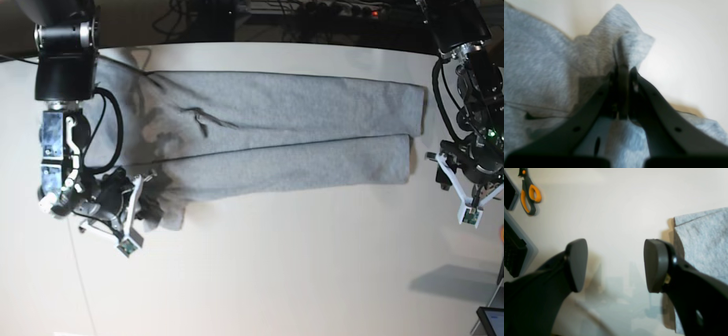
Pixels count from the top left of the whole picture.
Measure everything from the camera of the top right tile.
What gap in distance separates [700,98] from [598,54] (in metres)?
0.137

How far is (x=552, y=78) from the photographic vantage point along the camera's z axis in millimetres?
144

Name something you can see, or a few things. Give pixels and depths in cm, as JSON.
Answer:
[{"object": "T-shirt", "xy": [524, 58], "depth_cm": 14.4}]

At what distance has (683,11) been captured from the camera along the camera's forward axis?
150 mm

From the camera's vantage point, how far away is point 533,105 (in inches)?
5.87

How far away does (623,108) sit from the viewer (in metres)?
0.099

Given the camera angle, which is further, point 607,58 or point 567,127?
point 607,58

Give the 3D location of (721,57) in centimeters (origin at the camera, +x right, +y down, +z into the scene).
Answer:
(13.3, -3.3, 15.0)

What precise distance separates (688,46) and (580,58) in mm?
129

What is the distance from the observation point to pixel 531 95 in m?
0.148

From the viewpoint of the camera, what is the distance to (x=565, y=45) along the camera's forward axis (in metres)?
0.142

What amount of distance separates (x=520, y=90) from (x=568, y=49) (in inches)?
2.77

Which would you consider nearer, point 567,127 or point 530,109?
point 567,127

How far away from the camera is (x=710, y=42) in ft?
0.490

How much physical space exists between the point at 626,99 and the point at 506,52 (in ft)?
0.461

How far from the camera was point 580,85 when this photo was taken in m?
0.141

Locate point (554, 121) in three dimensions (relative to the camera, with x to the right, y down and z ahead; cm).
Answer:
(-6.7, 4.2, 14.6)
